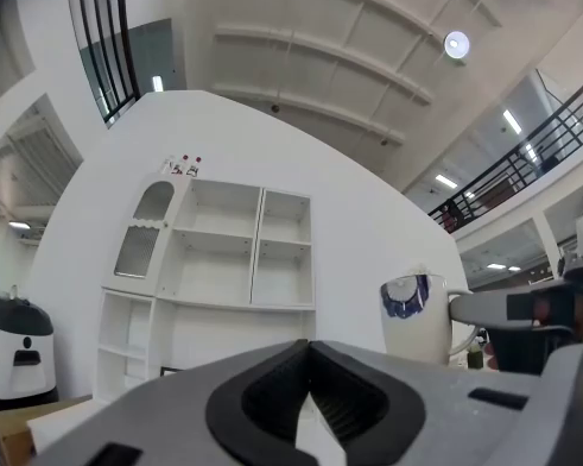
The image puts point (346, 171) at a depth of 1.7 m.
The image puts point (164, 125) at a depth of 1.5 m.
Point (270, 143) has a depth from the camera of 1.6 m.
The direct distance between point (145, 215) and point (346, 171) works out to 1.6 m.
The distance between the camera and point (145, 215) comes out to 0.8 m.
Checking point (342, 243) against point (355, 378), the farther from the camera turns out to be point (342, 243).
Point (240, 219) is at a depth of 1.1 m.
